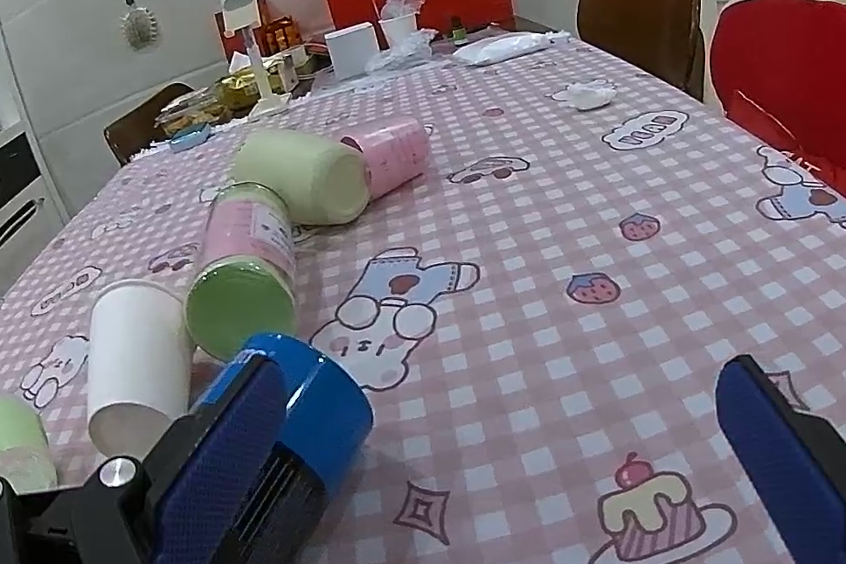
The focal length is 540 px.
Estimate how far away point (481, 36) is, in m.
1.074
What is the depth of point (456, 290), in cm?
31.8
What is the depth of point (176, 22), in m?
1.203
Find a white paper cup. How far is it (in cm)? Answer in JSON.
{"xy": [141, 347], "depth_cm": 22.7}
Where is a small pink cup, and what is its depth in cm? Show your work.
Position in the image: (393, 146)
Opposite edges: (376, 123), (407, 181)
Size in pixels = sqrt((407 - 376)^2 + (181 - 123)^2) = 66 px
Actual size: about 5.5 cm
Depth = focal length * actual size / size in pixels = 540 * 5.5 / 66 = 45.0 cm
